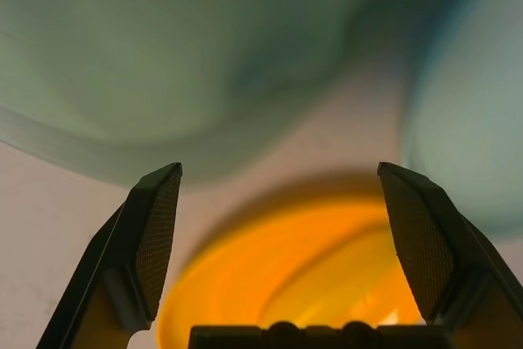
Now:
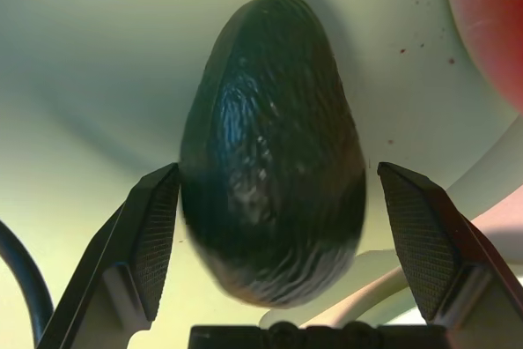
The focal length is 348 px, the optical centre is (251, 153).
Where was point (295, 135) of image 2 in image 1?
out of view
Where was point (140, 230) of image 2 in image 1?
on the gripper
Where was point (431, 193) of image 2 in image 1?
on the gripper
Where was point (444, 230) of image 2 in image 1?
on the gripper
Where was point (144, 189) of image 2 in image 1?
on the gripper
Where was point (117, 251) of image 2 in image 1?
on the gripper
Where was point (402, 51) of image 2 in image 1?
out of view
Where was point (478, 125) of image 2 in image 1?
out of view
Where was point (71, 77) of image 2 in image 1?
out of view
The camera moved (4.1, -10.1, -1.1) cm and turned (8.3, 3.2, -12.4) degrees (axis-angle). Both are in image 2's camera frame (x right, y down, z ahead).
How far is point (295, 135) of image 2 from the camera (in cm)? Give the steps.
Match in image 1: out of view, so can't triangulate
Depth by eye: about 9.4 cm
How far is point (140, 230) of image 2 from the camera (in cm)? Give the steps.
Match in image 1: it moves with the camera, so can't triangulate
Depth by eye: about 8.6 cm
